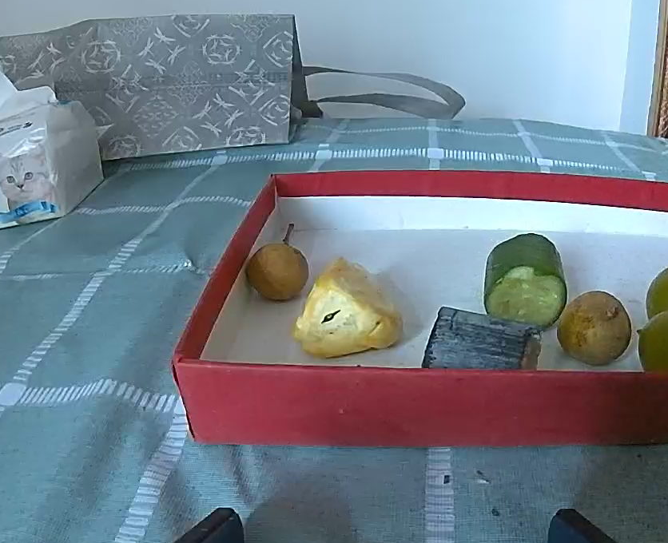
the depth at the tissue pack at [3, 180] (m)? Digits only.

0.391

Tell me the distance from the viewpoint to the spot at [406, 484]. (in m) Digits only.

0.171

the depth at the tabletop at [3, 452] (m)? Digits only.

0.192

